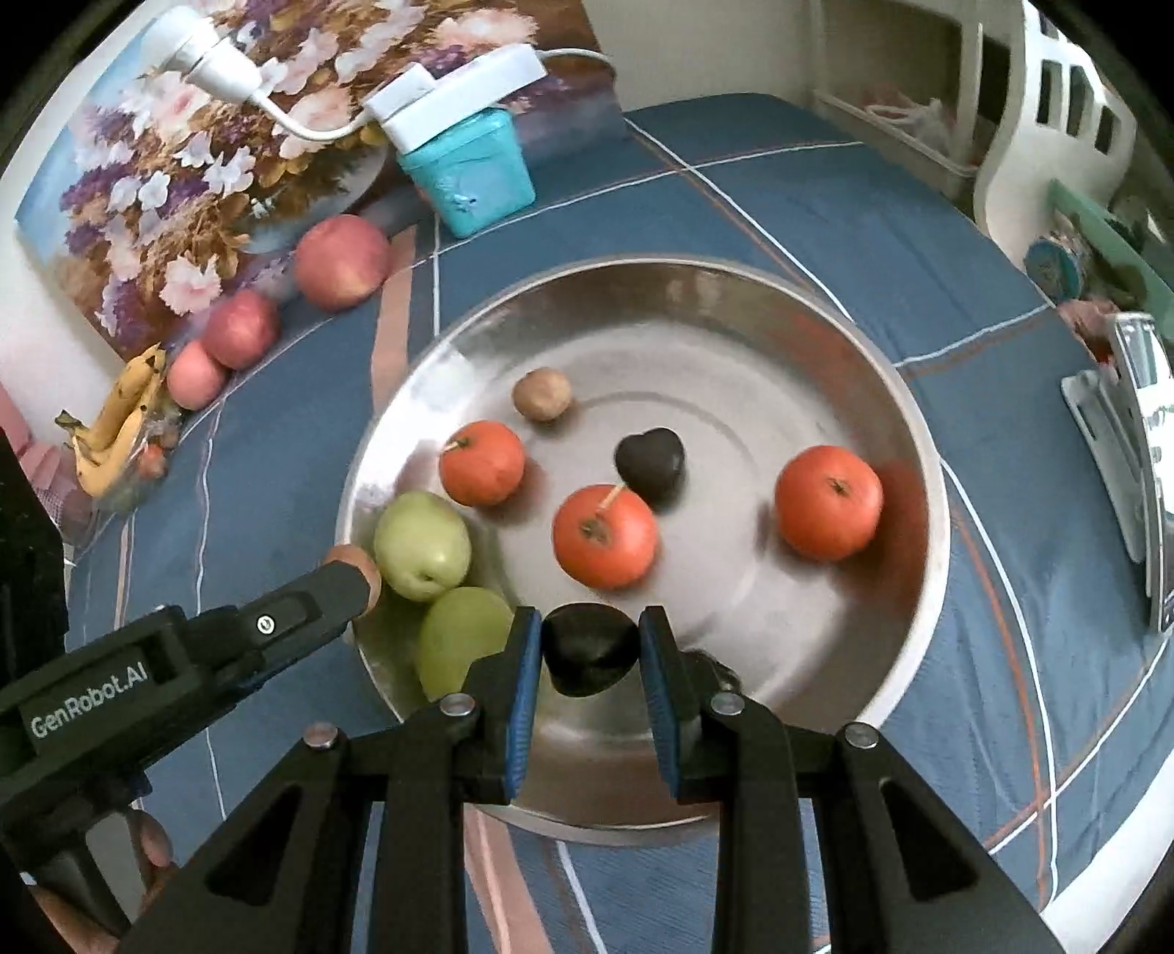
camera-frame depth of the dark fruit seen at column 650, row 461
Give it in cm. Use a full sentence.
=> The dark fruit seen at column 650, row 461 has a depth from the camera of 16.2cm.
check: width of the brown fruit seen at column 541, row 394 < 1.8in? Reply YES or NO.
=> YES.
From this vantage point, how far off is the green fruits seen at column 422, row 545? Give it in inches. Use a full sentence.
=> From where the picture was taken, the green fruits seen at column 422, row 545 is about 6.1in away.
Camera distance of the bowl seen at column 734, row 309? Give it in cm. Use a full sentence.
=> In this image, the depth of the bowl seen at column 734, row 309 is roughly 17.8cm.
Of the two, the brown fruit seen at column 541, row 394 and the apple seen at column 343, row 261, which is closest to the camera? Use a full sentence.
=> Between the brown fruit seen at column 541, row 394 and the apple seen at column 343, row 261, the lens is nearest to the brown fruit.
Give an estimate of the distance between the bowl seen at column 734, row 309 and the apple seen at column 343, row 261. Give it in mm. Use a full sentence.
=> The segment joining the bowl seen at column 734, row 309 and the apple seen at column 343, row 261 has a length of 265mm.
